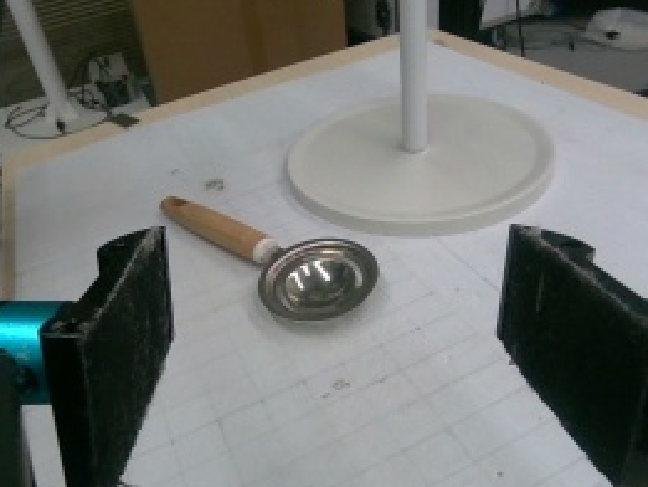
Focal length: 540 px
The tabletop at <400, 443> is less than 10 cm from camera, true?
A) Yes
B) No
B
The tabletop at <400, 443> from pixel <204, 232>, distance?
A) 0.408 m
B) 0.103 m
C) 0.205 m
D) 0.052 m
C
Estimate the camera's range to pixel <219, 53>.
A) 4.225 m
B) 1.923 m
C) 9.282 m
B
